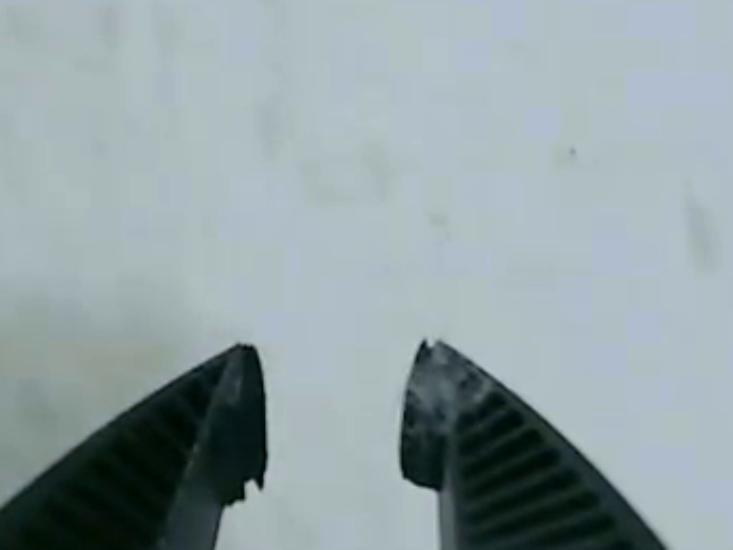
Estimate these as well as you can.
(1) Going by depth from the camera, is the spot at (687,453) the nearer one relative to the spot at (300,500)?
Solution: No.
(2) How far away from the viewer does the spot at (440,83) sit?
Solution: Around 19.7 cm.
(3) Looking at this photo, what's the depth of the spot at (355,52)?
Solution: Approximately 19.2 cm.
